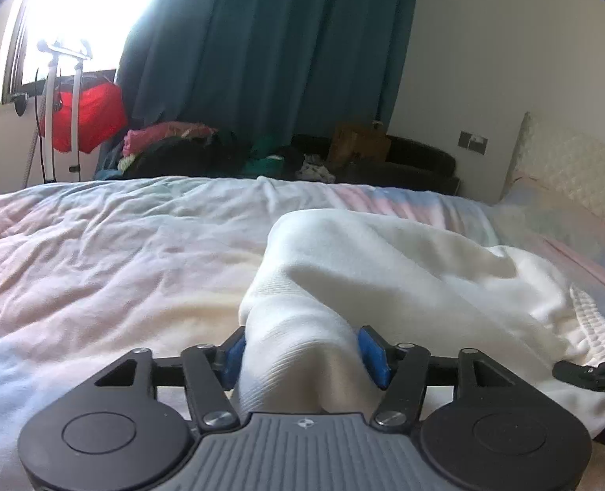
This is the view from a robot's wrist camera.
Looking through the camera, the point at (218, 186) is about 45.9 centimetres away.
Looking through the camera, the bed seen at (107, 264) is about 24.7 centimetres away.
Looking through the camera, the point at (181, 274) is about 26.0 centimetres away.
